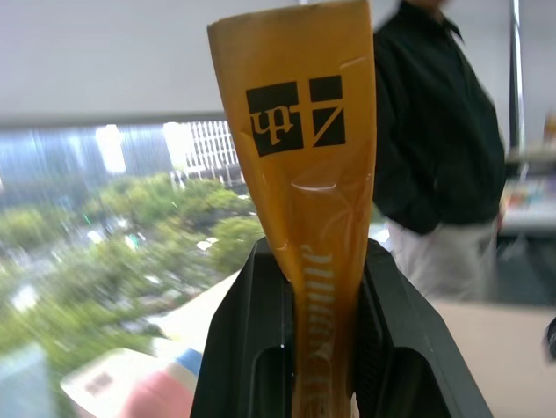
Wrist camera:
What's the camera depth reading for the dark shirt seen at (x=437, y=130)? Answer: 906 millimetres
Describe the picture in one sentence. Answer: A dark gripper holds up an orange packet with a dark square logo, with a person in a dark top standing behind it and a blurry view of trees and buildings through a window.
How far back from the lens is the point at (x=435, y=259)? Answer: 964 millimetres
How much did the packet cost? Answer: I can't tell the packet's price from this photo.
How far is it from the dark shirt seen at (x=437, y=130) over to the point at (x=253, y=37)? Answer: 963 millimetres
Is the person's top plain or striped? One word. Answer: Plain
